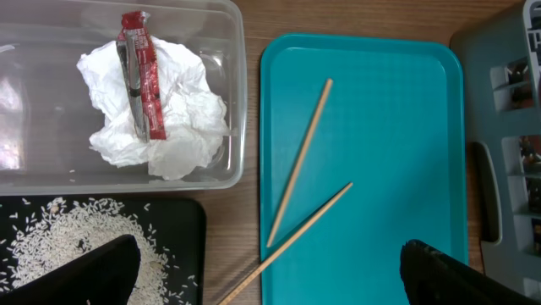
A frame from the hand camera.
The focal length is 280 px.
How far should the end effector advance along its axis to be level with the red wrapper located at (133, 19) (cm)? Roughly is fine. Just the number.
21
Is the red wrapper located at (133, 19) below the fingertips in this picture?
no
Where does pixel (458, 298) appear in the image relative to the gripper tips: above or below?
below
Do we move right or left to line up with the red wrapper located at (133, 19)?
left
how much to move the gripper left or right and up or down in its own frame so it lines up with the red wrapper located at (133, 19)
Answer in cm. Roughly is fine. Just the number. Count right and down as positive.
[-13, -7]
